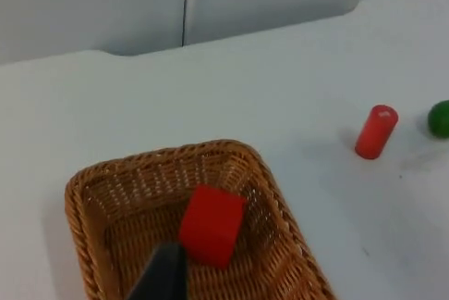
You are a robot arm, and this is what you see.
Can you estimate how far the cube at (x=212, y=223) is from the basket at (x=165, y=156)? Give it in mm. 86
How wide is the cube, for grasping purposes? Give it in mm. 48
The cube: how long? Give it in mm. 69
